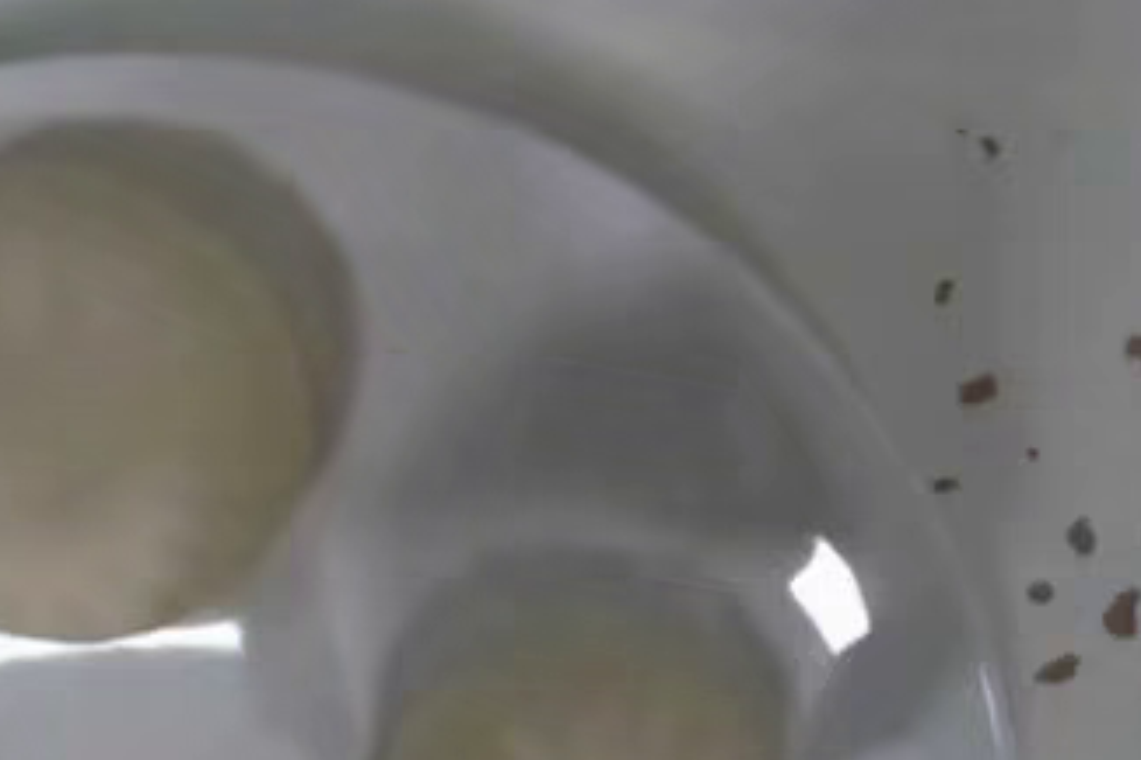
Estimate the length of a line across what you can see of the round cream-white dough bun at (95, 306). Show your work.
Actual size ≈ 9.3 cm
Endpoints: (18, 633), (138, 129)
Size in the image = sqrt((138 - 18)^2 + (633 - 129)^2) = 518 px
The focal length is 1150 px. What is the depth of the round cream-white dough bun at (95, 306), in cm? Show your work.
Distance from the camera = focal length * actual size / size in the image = 1150 * 9.3 / 518 = 20.6 cm
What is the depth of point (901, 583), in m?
0.224
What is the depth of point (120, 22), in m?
0.217
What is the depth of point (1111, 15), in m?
0.236
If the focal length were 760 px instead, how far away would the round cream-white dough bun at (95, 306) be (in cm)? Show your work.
Distance from the camera = focal length * actual size / size in the image = 760 * 9.3 / 518 = 13.6 cm
